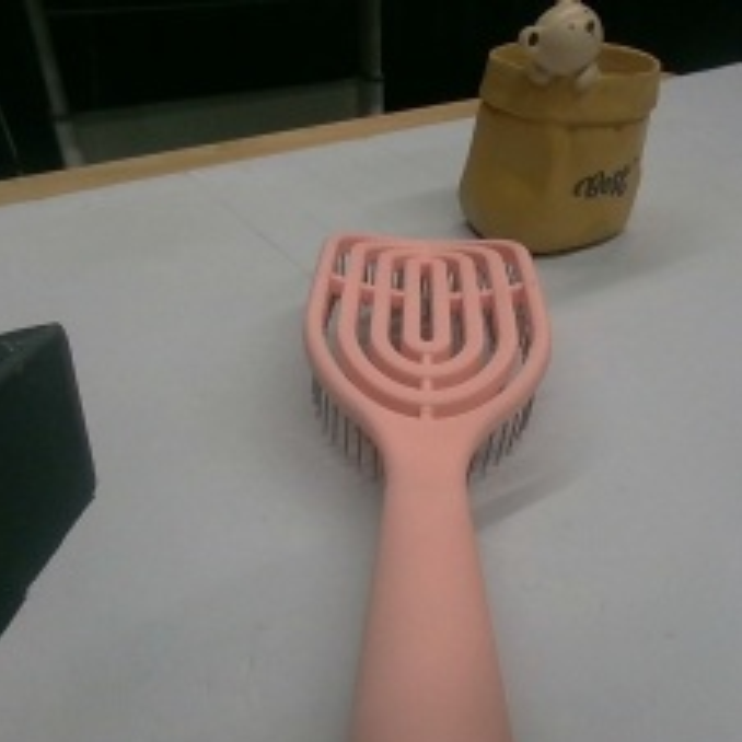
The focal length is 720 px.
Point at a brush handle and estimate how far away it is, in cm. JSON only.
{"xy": [428, 733], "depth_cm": 11.2}
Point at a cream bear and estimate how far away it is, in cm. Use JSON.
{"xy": [563, 41], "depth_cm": 26.8}
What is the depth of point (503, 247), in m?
0.258
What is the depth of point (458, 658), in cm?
12.5
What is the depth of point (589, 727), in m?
0.149
